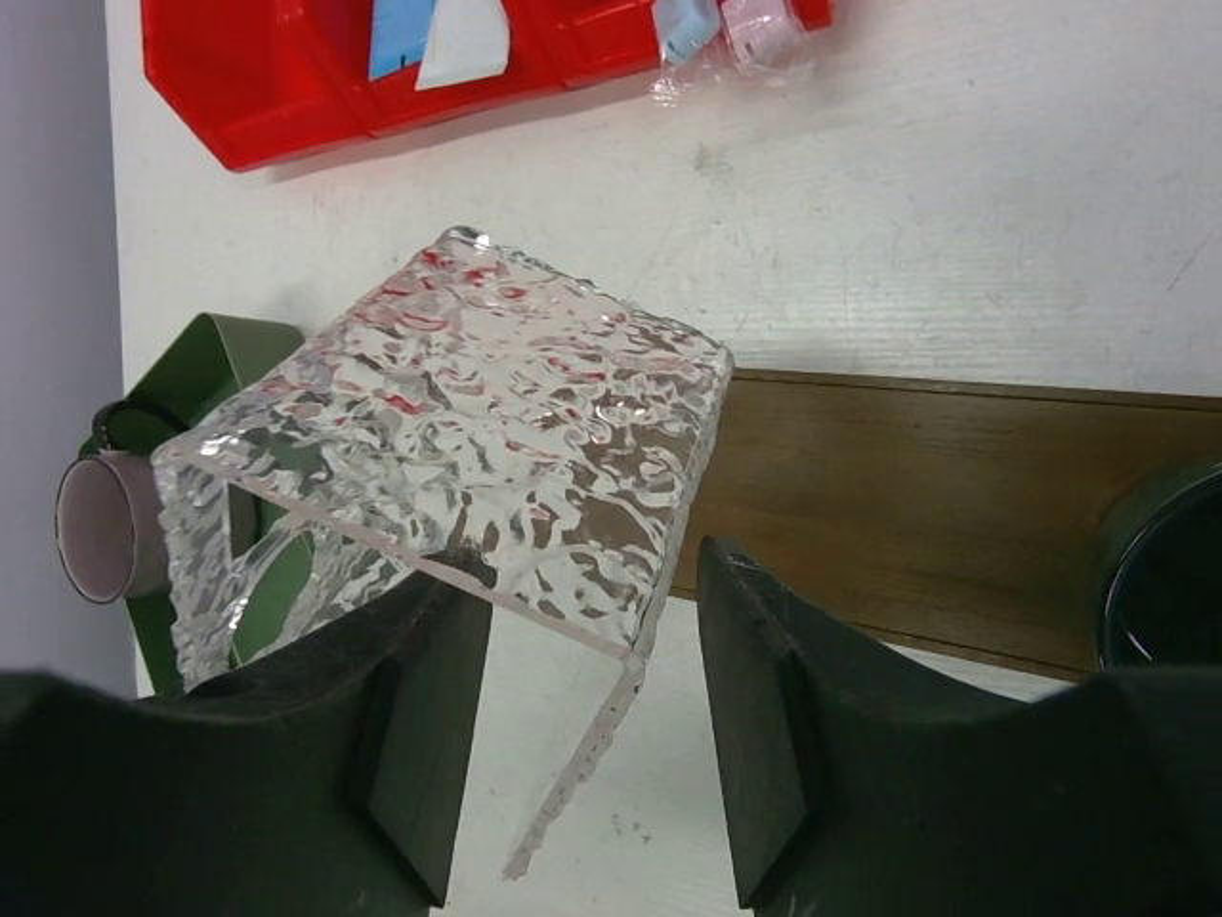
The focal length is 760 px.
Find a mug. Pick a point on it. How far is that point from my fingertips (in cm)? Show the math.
Where the fingertips would meet: pixel (592, 551), depth ≈ 14.9 cm
Mug: pixel (107, 530), depth ≈ 46.8 cm
Forward = object depth - fingertip depth = 46.8 - 14.9 = 31.9 cm
Right of the fingertips ≈ -31.1 cm
Down from the fingertips ≈ 2.8 cm
Total distance = √(forward² + right² + down²) = √(31.9² + (-31.1)² + 2.8²) = 44.6 cm
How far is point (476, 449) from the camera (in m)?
0.133
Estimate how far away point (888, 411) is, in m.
0.279
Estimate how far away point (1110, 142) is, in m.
0.264
